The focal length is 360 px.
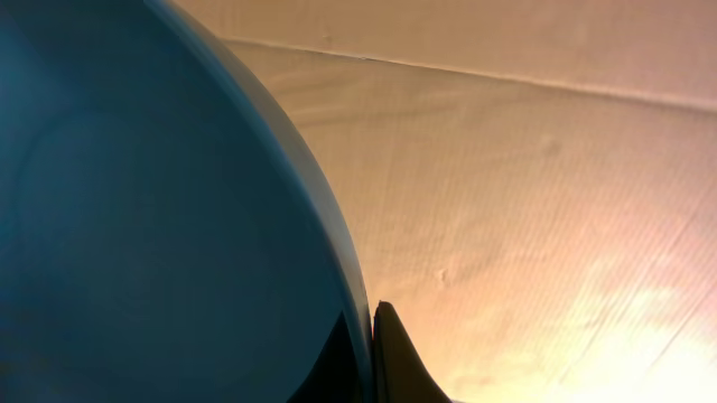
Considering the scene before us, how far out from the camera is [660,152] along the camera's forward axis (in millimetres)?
296

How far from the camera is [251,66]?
0.332 meters

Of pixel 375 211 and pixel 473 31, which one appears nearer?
pixel 473 31

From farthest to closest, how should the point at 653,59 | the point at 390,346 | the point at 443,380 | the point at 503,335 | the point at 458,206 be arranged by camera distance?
the point at 443,380, the point at 503,335, the point at 458,206, the point at 653,59, the point at 390,346

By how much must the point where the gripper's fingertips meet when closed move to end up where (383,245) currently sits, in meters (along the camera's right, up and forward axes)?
(0.031, -0.014, 0.293)

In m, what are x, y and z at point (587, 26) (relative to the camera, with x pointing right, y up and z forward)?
(0.173, 0.129, 0.268)

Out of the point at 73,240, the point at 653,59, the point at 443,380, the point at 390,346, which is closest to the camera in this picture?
the point at 390,346

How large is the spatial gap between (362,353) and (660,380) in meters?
0.498

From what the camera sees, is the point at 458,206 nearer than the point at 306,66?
No

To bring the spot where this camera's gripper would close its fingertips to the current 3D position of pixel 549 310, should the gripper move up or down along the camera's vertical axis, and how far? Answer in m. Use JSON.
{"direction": "down", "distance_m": 0.083}

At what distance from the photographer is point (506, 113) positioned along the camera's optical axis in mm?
306

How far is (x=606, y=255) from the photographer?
0.345 meters

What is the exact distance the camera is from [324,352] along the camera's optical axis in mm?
67

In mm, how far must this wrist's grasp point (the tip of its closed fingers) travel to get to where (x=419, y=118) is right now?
258

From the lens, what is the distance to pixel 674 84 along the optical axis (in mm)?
273

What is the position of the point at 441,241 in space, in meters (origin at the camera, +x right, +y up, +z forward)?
(0.089, -0.042, 0.372)

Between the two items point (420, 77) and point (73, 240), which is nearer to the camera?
point (73, 240)

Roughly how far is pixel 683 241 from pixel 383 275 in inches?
11.04

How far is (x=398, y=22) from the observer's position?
0.293 metres

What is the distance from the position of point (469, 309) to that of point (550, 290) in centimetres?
8.5

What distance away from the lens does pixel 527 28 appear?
0.906ft

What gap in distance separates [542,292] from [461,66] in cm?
24.6

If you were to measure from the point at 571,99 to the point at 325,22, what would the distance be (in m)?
0.211

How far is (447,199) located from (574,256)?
0.136m

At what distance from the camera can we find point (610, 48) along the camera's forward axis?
271 mm

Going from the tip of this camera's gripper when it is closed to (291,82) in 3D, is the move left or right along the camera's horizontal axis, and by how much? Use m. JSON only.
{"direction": "left", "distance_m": 0.057}

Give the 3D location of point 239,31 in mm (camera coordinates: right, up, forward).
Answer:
(-103, 150, 322)
